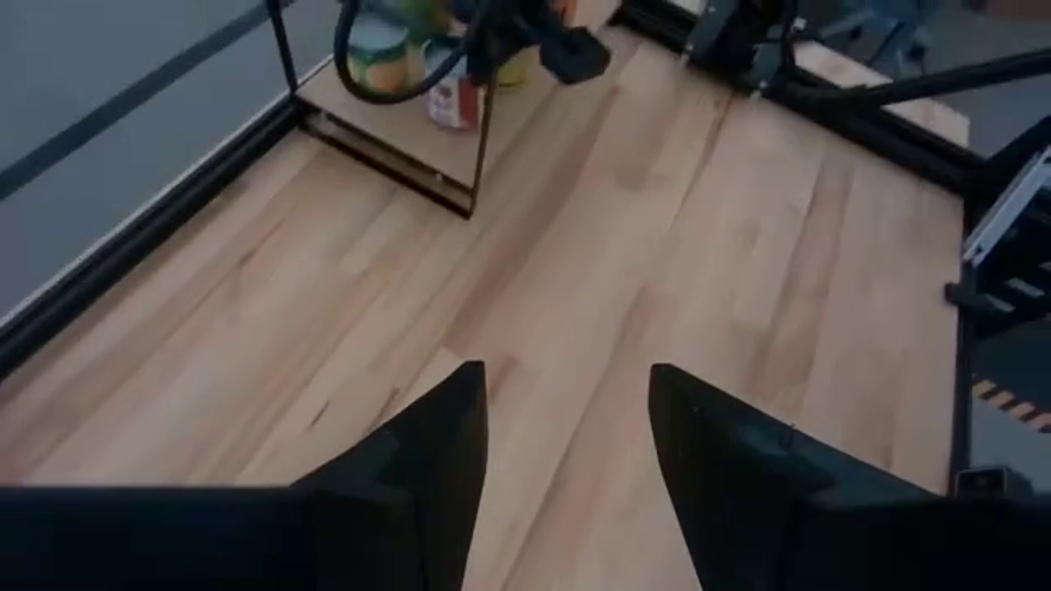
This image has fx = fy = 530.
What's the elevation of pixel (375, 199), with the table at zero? 0 millimetres
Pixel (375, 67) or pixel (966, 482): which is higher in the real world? pixel (375, 67)
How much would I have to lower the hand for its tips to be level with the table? 332 millimetres
